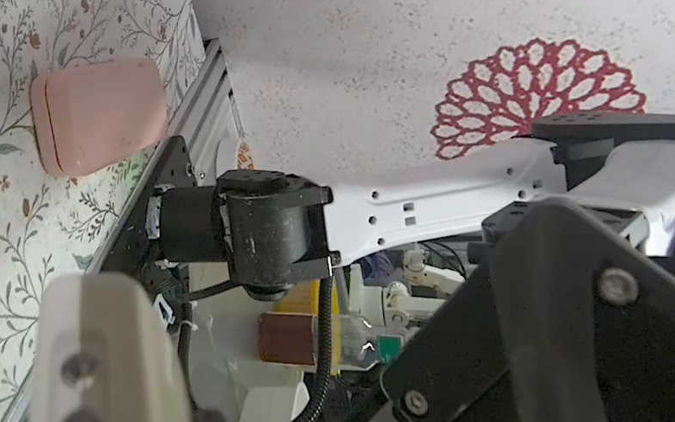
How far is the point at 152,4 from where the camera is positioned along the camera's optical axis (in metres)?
0.544

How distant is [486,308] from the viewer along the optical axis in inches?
7.21

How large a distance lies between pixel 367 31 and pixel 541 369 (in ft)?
2.153

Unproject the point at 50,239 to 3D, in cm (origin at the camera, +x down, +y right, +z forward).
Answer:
(2.2, -18.8, 36.1)

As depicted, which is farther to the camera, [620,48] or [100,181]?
[620,48]

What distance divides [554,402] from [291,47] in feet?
2.228

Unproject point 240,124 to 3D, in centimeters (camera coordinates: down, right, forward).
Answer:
(-11.2, -13.5, 81.8)

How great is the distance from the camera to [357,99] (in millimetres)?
796

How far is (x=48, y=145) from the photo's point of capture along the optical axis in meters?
0.348

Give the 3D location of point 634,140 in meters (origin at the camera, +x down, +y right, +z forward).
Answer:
(-0.053, 0.196, 0.508)

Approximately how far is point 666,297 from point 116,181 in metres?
0.383

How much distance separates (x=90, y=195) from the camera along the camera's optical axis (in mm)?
413

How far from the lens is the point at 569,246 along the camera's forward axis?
0.159 m

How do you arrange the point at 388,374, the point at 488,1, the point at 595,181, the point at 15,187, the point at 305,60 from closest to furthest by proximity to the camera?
the point at 388,374
the point at 15,187
the point at 595,181
the point at 488,1
the point at 305,60

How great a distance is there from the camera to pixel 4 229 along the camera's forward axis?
31.3 centimetres

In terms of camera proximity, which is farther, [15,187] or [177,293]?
[177,293]

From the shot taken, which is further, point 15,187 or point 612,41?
point 612,41

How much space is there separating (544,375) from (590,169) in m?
0.432

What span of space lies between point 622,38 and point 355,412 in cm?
63.5

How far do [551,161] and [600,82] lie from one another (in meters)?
0.286

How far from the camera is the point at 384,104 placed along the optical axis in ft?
2.622

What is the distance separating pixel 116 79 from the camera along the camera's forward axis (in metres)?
0.402

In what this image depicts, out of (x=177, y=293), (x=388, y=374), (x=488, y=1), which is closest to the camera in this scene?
(x=388, y=374)
